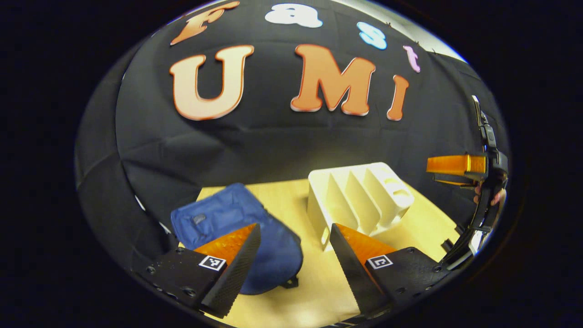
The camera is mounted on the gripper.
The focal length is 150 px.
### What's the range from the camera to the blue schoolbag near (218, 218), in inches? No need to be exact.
Its depth is about 16in.

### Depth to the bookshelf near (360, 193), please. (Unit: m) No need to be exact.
It's roughly 0.47m from the lens.

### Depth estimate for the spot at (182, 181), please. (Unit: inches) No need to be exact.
Roughly 22in.

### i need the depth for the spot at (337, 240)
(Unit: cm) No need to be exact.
It's roughly 11cm from the lens.

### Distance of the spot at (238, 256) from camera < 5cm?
No

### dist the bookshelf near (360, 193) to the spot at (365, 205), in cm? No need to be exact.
That's roughly 5cm.

